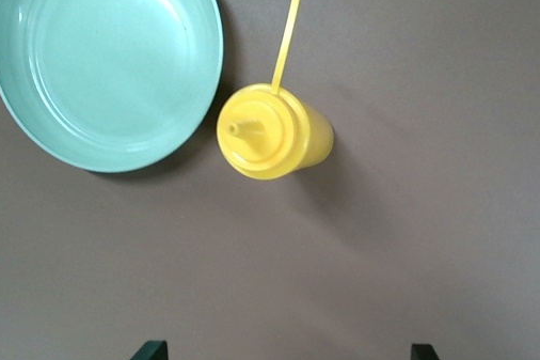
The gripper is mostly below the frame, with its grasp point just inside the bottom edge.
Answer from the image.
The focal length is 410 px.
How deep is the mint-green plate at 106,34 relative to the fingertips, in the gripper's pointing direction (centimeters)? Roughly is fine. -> 21 centimeters
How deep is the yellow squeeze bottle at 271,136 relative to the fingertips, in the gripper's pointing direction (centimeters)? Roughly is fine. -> 4 centimeters
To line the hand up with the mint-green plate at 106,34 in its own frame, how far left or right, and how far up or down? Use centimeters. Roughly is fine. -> left by 17 centimeters, up by 18 centimeters
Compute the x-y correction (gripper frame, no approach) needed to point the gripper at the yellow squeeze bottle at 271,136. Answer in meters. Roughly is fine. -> left by 0.01 meters, up by 0.09 meters
